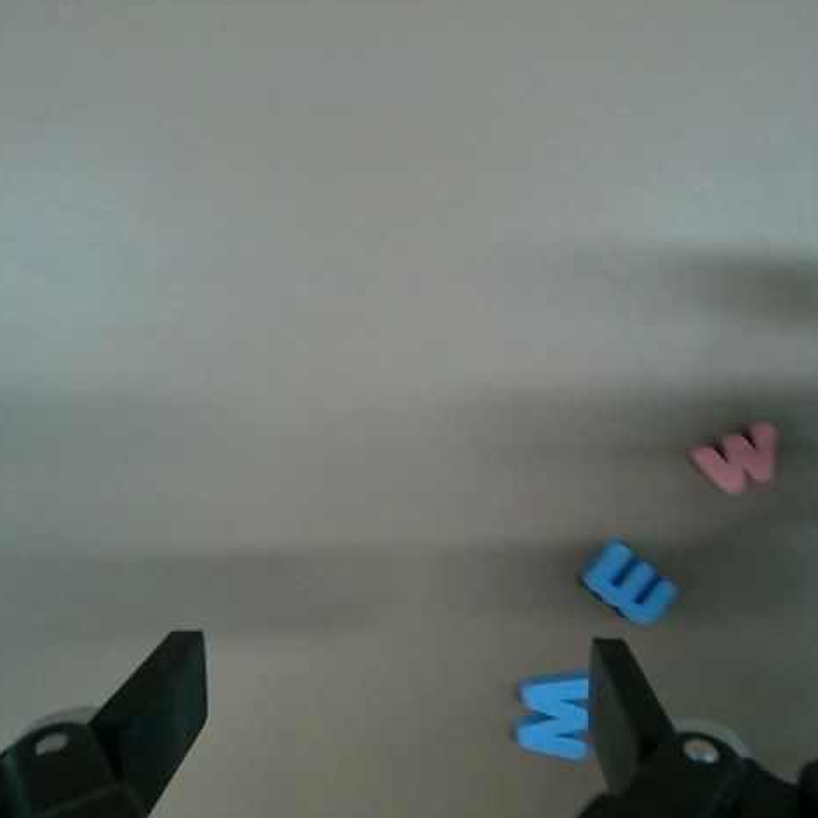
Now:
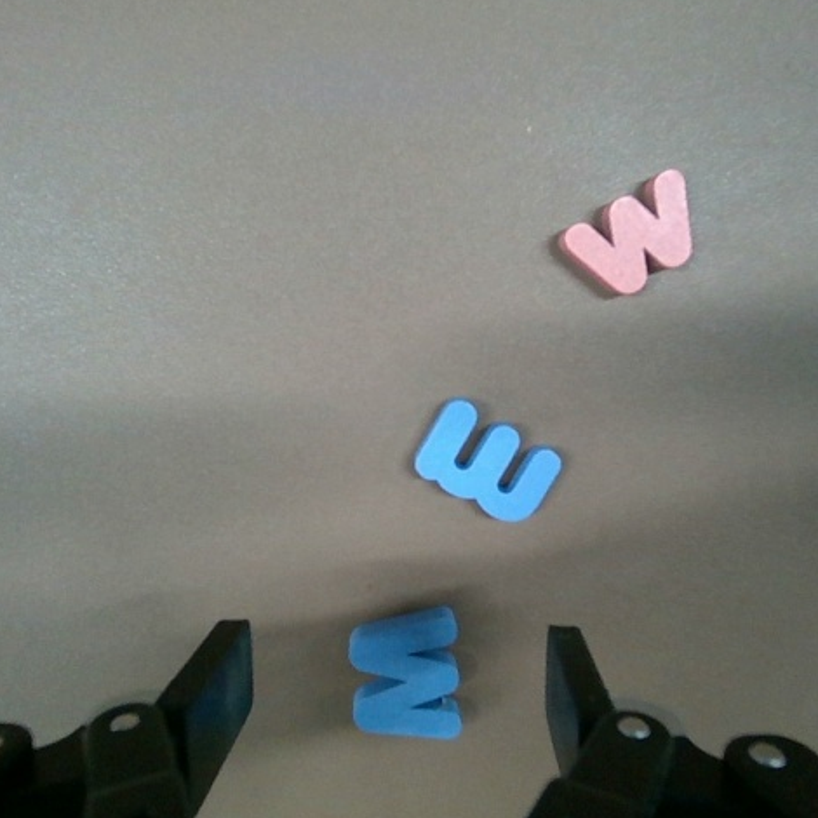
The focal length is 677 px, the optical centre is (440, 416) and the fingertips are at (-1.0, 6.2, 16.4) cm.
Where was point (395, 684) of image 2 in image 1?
[549, 719]
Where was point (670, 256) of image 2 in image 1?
[761, 475]
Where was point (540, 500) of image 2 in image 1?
[660, 612]
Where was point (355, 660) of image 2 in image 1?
[524, 699]
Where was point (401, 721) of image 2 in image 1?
[546, 743]
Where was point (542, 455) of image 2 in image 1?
[666, 585]
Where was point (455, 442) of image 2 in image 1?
[612, 569]
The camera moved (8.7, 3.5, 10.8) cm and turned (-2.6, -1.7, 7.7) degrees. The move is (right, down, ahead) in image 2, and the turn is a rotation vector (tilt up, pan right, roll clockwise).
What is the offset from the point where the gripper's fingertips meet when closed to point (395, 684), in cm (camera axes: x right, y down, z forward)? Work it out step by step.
Same point in image 1: (549, 719)
Lens distortion: small
Without the rotation = (549, 719) rotated by (2.6, 1.7, -7.7) degrees = (605, 666)
Shift in x = 605 - 395 = 210 px
Pixels from centre = 605 - 440 = 165 px
Depth = (focal length * move right - pixels from centre * move ahead) / shift = (677 * 8.7 - 165 * 10.8) / 210 = (5889.9 - 1782) / 210 = 4107.9 / 210 = 19.6 cm
Right of the camera = (x - centre x) * depth / focal length = (395 - 440) * 19.6 / 677 = -1.3 cm
Down from the camera = (y - centre y) * depth / focal length = (684 - 416) * 19.6 / 677 = 7.8 cm
From the fingertips = (right, down, depth) - fingertips = (-1.3, 7.8, 19.6) - (-1.0, 6.2, 16.4) = (-0.3, 1.6, 3.2) cm
Between the fingers? no
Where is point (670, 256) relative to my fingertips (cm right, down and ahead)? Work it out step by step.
Same point in image 1: (761, 475)
Lens distortion: small
Without the rotation = (761, 475) rotated by (2.6, 1.7, -7.7) degrees = (788, 399)
Shift in y = 399 - 256 = 143 px
Pixels from centre = 399 - 416 = -17 px
Depth = (focal length * move down - pixels from centre * move ahead) / shift = (677 * 3.5 - (-17) * 10.8) / 143 = (2369.5 - (-183.6)) / 143 = 2553.1 / 143 = 17.9 cm
Right of the camera = (x - centre x) * depth / focal length = (670 - 440) * 17.9 / 677 = 6.1 cm
Down from the camera = (y - centre y) * depth / focal length = (256 - 416) * 17.9 / 677 = -4.2 cm
From the fingertips = (right, down, depth) - fingertips = (6.1, -4.2, 17.9) - (-1.0, 6.2, 16.4) = (7.1, -10.4, 1.5) cm
Between the fingers? no
